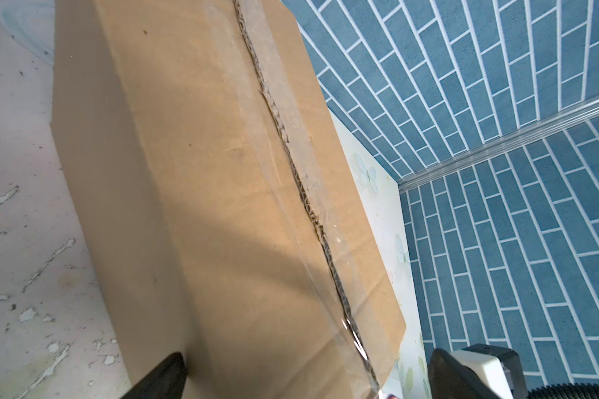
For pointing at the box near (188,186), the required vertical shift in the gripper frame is up.
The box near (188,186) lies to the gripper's left.
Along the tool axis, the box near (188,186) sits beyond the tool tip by 2.3 centimetres.
